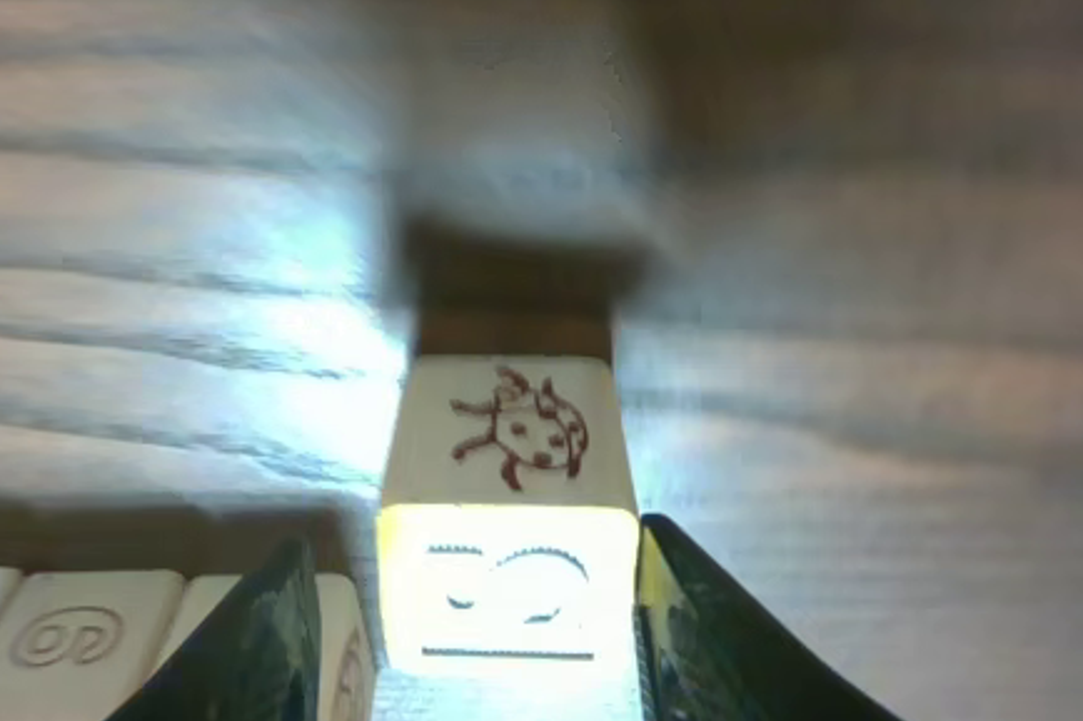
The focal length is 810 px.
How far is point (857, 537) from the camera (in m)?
0.128
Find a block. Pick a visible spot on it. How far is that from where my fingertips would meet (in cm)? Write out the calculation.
Where the fingertips would meet: at (452, 592), depth ≈ 9.5 cm
Block: at (507, 522), depth ≈ 9.3 cm
Forward = object depth - fingertip depth = 9.3 - 9.5 = -0.2 cm
Right of the fingertips ≈ 0.6 cm
Down from the fingertips ≈ -0.9 cm
Distance = √(forward² + right² + down²) = √((-0.2)² + 0.6² + (-0.9)²) = 1.1 cm
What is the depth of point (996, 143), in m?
0.097
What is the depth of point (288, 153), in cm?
10.4
